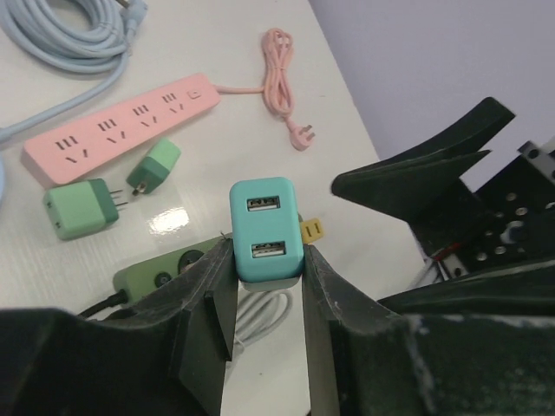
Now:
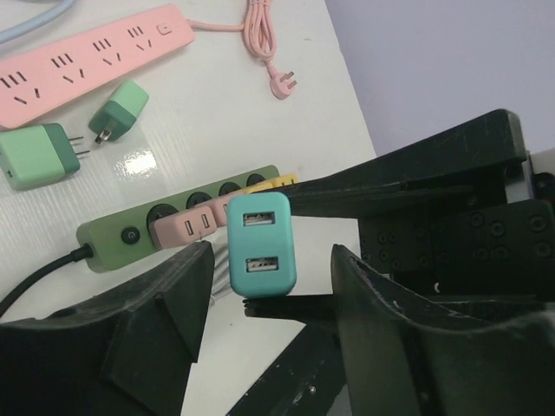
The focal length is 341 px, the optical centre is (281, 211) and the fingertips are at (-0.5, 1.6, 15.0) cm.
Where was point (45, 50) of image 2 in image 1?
[93, 117]
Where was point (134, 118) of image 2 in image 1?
[168, 171]
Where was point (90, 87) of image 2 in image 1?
[129, 146]
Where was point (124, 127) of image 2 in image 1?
[158, 180]
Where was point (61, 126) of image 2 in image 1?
[103, 180]
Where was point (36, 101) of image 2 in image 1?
[84, 160]
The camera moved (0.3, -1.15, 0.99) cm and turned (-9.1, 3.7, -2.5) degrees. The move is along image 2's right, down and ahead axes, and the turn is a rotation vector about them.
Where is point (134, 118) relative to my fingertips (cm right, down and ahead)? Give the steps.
Same point in image 1: (168, 171)
Lens distortion: small, but the point shifts too little to triangulate reliably
Depth ≈ 30.0 cm
Right of the camera = (x − centre x) × depth / focal length = (134 − 281) × 30.0 / 341 = -12.9 cm
Down from the camera = (y − centre y) × depth / focal length = (118 − 211) × 30.0 / 341 = -8.2 cm
Offset = (right, down, depth) − fingertips = (-12.9, -8.2, 30.0) − (-0.5, 1.6, 15.0) = (-12.4, -9.8, 15.0) cm
Would the fingertips close on that exact spot? no
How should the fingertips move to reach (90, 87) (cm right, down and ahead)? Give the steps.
Same point in image 1: (129, 146)
Lens distortion: small, but the point shifts too little to triangulate reliably
Depth ≈ 28.9 cm
Right of the camera ≈ -16.4 cm
Down from the camera ≈ -10.7 cm
Offset = (right, down, depth) − fingertips = (-16.4, -10.7, 28.9) − (-0.5, 1.6, 15.0) = (-15.9, -12.3, 13.9) cm
Would the fingertips close on that exact spot? no
